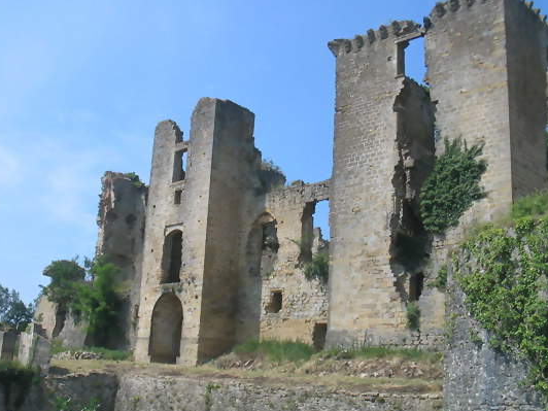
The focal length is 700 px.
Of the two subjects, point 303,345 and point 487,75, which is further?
point 303,345

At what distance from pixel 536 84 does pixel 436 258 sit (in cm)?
514

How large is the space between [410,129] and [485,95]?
235 centimetres

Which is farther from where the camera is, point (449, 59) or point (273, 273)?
point (273, 273)

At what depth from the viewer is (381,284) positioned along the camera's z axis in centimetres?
1715

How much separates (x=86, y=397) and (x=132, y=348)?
22.5 ft

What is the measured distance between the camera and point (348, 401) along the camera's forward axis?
493 inches

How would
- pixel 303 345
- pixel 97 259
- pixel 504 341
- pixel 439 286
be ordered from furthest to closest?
pixel 97 259 > pixel 303 345 > pixel 439 286 > pixel 504 341

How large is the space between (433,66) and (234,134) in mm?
7953

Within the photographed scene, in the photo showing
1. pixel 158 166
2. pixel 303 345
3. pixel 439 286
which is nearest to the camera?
pixel 439 286

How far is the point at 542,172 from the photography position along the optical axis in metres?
17.1

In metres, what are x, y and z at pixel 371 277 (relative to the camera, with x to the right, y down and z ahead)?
(2.42, 1.80, 17.38)

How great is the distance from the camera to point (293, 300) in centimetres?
2110

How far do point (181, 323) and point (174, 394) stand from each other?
7.37 metres

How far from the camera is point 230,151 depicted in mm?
23246

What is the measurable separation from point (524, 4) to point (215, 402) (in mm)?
12326

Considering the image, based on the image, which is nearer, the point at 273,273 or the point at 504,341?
the point at 504,341

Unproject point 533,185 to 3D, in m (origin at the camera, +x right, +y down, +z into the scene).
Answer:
(6.10, -0.46, 16.51)

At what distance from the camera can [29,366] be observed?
1757cm

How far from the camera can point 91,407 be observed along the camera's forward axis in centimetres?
1020

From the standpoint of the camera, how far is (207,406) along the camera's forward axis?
49.9 ft

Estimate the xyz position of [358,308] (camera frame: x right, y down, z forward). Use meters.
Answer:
(2.12, 2.57, 17.42)

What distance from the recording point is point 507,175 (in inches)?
622
